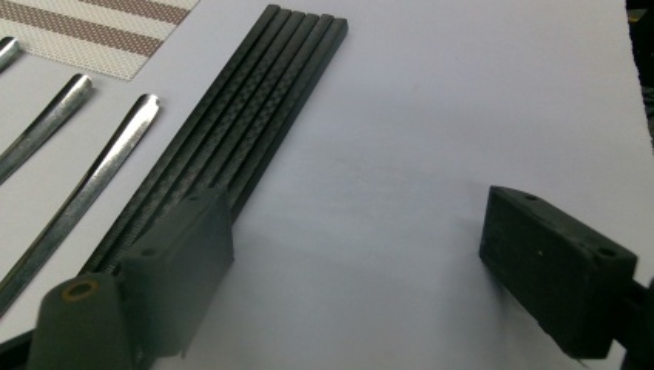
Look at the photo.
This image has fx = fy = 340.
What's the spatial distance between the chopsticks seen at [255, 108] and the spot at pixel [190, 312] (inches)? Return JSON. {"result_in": 3.1}
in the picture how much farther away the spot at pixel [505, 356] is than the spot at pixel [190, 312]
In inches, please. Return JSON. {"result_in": 0.9}
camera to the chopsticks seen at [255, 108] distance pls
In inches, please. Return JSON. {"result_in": 4.9}
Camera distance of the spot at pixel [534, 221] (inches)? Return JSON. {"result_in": 2.7}
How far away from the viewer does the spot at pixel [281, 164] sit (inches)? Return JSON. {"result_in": 4.7}
